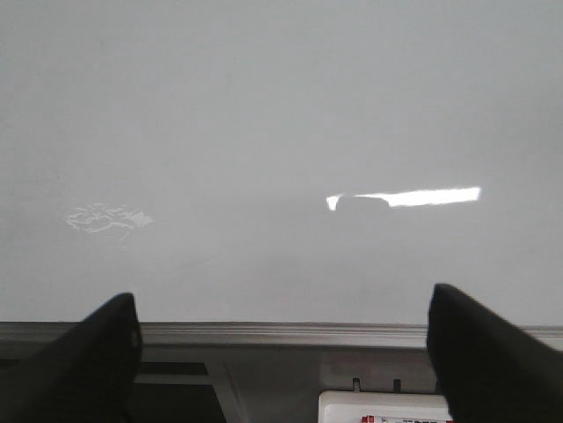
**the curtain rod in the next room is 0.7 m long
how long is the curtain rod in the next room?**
0.7 m

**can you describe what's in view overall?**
a big, glossy whitish panel fills most of the view, with a streak of glare on the right and some faint squiggly marks on the left. a greyish strip runs along its lower edge, and below it are some darker areas and part of a white object with something red on it. two dark, blurry gripper fingers poke in at the bottom corners.

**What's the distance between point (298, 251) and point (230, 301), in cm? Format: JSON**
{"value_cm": 7.1}

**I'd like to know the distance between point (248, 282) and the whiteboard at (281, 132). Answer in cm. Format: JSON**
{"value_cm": 12.5}

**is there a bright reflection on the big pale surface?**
yes, there is

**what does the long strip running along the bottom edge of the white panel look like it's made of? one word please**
metal

